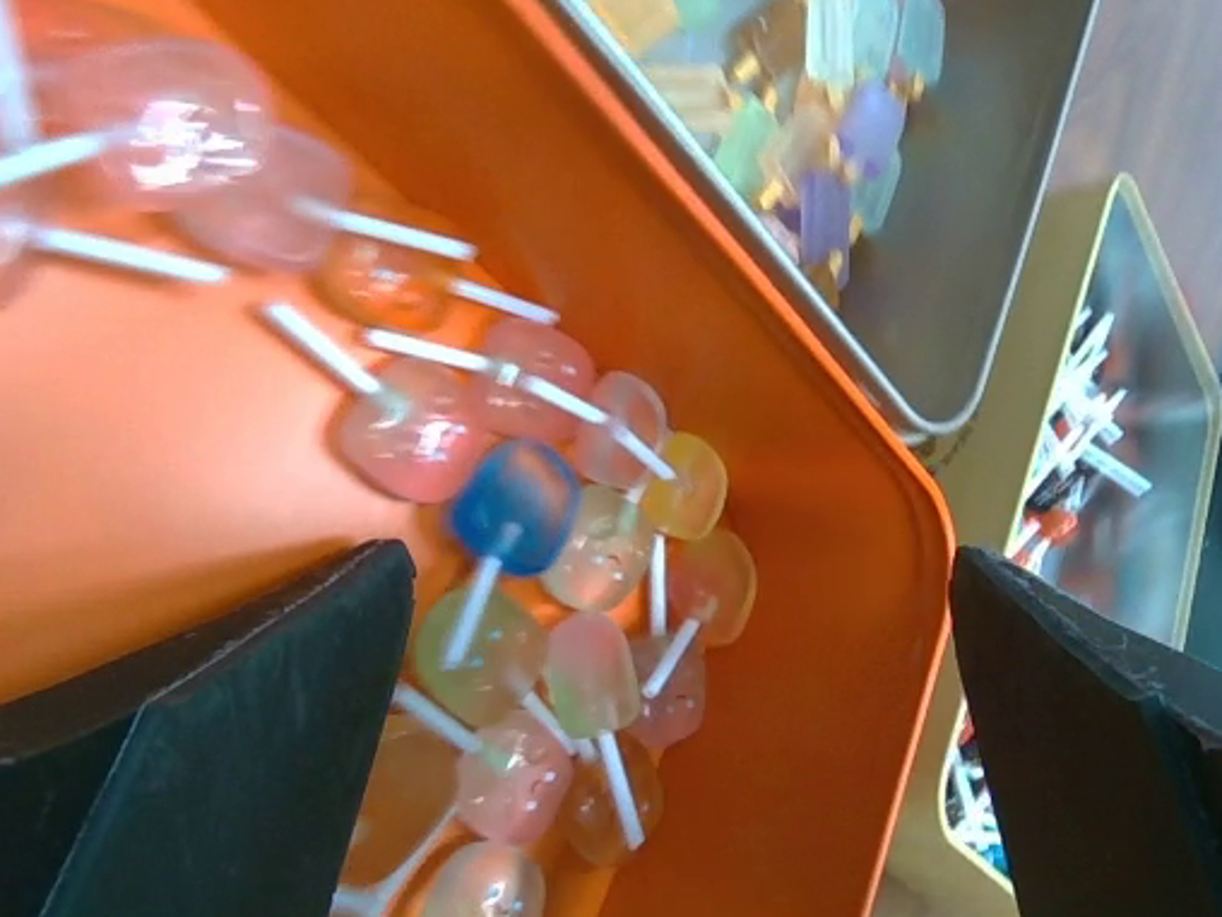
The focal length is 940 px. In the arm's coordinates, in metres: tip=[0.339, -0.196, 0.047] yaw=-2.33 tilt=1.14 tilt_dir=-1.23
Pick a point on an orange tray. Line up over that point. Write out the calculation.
Orange tray: at (140, 432)
Spot straight below the gripper: (574, 556)
Offset right in the image ~ -0.067 m
Offset up in the image ~ 0.019 m
Image right, in the arm's axes = (cos(yaw), sin(yaw)) = (cos(-2.33), sin(-2.33)) = (-0.688, -0.725)
Image up, in the arm's axes = (-sin(yaw), cos(yaw)) = (0.725, -0.688)
Move = offset right * image right + offset up * image up = -0.067 * (-0.688, -0.725) + 0.019 * (0.725, -0.688) = (0.060, 0.036) m
Goal = tip + move = (0.339, -0.196) + (0.060, 0.036) = (0.399, -0.160) m
Length of the move = sqrt(0.060**2 + 0.036**2) = 0.070 m
Already lined up (within 0.02 m)? 0.070 >= 0.02, so no
